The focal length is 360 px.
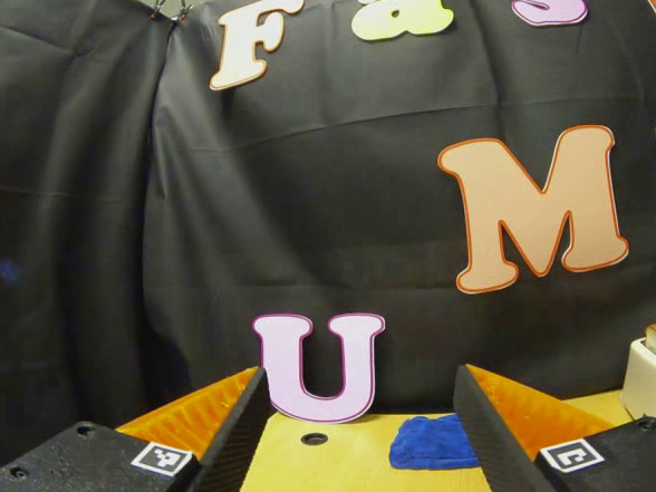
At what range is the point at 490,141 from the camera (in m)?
0.571

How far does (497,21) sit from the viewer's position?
1.964 feet

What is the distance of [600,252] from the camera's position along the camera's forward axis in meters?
0.524

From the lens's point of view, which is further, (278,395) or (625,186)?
(278,395)

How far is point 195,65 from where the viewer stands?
2.921 ft

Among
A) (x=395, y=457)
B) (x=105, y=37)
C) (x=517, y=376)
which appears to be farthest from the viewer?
(x=105, y=37)

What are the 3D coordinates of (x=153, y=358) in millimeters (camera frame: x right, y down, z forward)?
(-441, 327, 782)

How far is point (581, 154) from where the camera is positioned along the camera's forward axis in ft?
1.697

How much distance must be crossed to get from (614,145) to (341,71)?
2.036ft

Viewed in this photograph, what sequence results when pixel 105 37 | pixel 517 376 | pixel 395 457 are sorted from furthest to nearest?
1. pixel 105 37
2. pixel 517 376
3. pixel 395 457

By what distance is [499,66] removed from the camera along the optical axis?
0.598 m

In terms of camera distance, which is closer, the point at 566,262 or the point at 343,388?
the point at 566,262

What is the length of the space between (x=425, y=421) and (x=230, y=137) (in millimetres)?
833

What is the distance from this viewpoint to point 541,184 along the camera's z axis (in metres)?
0.550

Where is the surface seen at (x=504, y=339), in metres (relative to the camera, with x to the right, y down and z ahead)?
(0.329, 0.211, 0.599)

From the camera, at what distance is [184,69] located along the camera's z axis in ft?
2.931

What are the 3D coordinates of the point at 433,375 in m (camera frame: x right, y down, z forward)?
(0.205, 0.302, 0.658)

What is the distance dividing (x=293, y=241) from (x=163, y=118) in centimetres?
54.7

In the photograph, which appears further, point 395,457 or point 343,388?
point 343,388

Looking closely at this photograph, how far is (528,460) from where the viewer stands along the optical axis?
0.068 m

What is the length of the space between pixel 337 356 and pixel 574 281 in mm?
506

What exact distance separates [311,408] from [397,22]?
1024 mm

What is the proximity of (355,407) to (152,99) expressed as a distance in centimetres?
104.9
